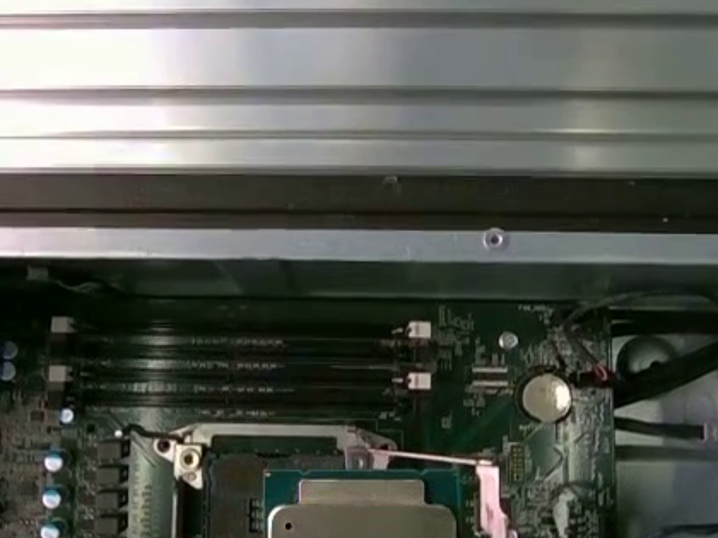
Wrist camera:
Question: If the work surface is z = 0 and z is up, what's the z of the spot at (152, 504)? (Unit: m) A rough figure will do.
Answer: 0.02 metres

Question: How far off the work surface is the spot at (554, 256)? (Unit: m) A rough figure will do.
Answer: 0.17 metres

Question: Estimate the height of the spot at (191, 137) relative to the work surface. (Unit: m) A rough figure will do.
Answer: 0.00 metres

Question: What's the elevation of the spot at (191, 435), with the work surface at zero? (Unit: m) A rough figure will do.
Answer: 0.02 metres

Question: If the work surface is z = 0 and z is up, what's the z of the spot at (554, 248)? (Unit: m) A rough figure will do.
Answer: 0.17 metres

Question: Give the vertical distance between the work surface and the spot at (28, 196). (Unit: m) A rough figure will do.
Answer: 0.17 metres

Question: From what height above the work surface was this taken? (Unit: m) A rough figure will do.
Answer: 0.31 metres

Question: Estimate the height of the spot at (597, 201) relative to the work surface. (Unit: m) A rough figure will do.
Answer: 0.17 metres

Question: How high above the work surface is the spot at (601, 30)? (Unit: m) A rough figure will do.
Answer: 0.00 metres

